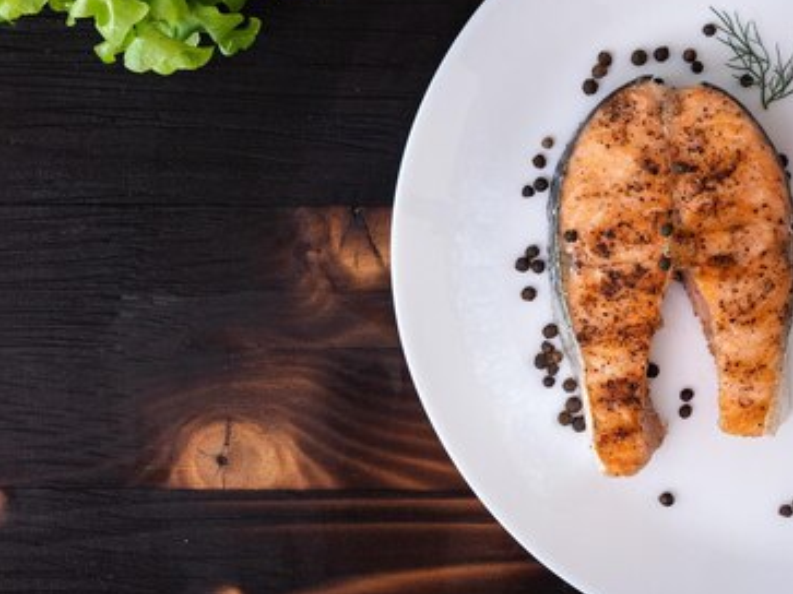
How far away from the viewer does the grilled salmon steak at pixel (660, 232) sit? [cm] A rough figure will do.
I'd estimate 67 cm.
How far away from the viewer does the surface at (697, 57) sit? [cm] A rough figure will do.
I'd estimate 68 cm.
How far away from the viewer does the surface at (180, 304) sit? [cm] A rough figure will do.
I'd estimate 70 cm.
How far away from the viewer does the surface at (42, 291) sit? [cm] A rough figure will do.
I'd estimate 70 cm.
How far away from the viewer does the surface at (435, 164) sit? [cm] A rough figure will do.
I'd estimate 67 cm.
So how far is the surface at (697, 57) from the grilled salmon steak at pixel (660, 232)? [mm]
Looks like 59 mm.
